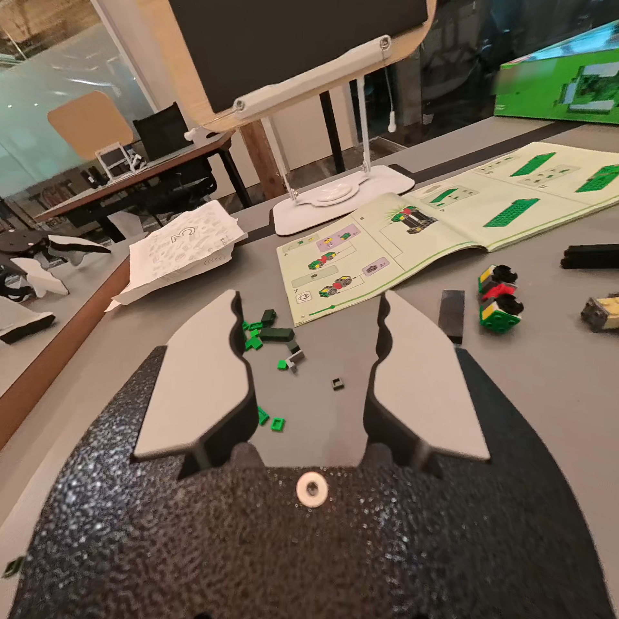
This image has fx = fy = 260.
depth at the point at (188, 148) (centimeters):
181.5
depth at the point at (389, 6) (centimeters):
30.8
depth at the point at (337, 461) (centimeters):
15.2
